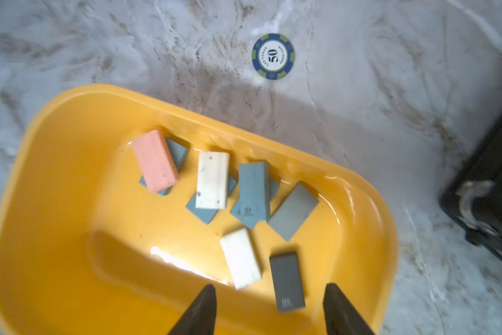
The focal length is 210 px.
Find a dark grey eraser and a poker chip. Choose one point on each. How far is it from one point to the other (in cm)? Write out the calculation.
Dark grey eraser: pixel (286, 282), depth ≈ 17.9 cm
Poker chip: pixel (273, 56), depth ≈ 19.2 cm
Gap in the image plane ≈ 19.1 cm
Depth gap = 19.2 - 17.9 = 1.3 cm
Total distance = √(gap in the image plane² + depth gap²) = √(19.1² + 1.3²) = 19.1 cm
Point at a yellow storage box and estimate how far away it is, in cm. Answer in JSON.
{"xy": [391, 237], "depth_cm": 12.6}
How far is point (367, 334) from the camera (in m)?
0.066
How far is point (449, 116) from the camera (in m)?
0.192
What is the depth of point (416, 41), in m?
0.193
